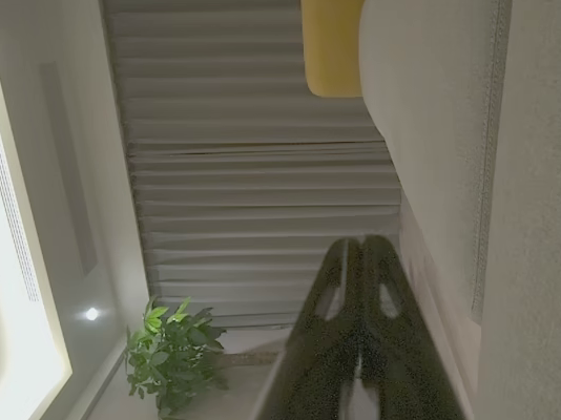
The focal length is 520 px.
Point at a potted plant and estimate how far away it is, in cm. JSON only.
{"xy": [171, 359], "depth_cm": 337.8}
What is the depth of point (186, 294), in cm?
424.8
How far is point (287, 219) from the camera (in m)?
4.020
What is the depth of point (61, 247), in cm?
349.6
